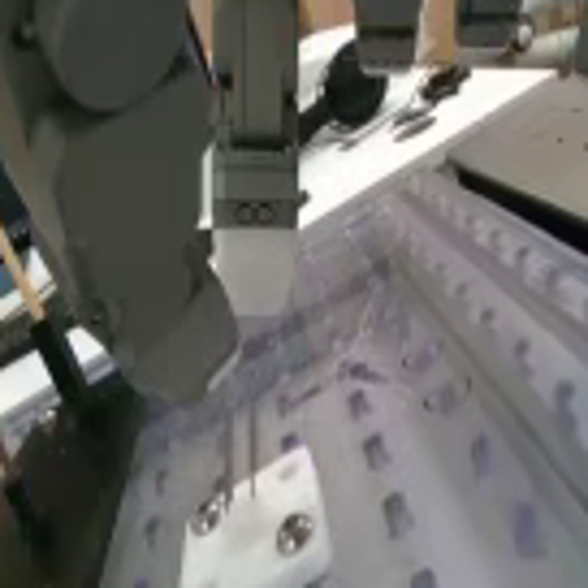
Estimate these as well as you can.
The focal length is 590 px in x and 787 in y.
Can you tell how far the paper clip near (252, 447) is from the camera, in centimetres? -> 20.9 centimetres.
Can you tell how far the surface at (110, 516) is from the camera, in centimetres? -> 21.3 centimetres.
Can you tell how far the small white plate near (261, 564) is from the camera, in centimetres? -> 14.9 centimetres.
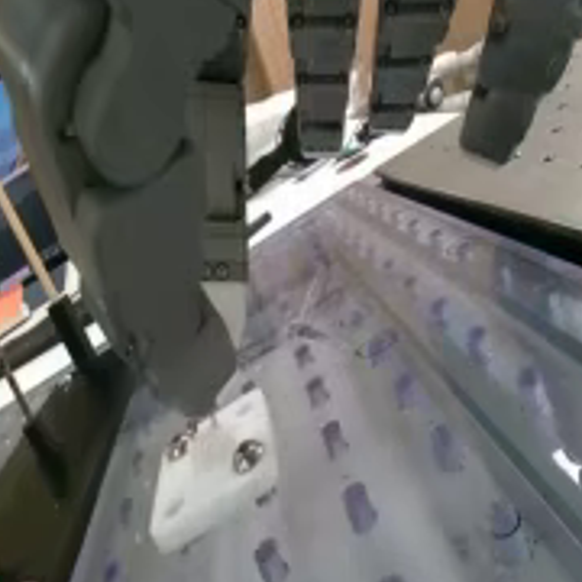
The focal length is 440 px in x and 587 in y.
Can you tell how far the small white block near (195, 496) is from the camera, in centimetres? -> 13.1 centimetres.
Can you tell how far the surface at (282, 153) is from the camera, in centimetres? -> 97.0 centimetres.
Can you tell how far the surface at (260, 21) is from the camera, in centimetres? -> 236.5 centimetres.
